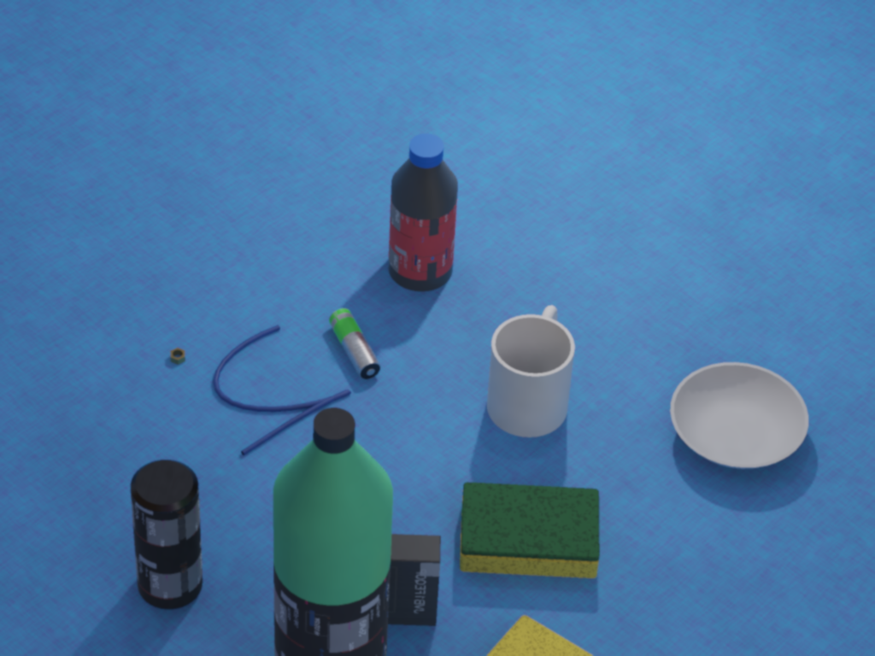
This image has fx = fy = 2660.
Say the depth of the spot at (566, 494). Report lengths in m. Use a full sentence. The camera sees the spot at (566, 494) at a depth of 2.21 metres.
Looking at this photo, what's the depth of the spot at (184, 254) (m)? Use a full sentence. From the lens, the spot at (184, 254) is about 2.42 metres away.
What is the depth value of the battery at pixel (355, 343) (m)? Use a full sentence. The battery at pixel (355, 343) is at a depth of 2.33 metres.
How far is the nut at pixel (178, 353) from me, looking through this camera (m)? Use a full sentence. Looking through the camera, the nut at pixel (178, 353) is about 2.34 metres away.
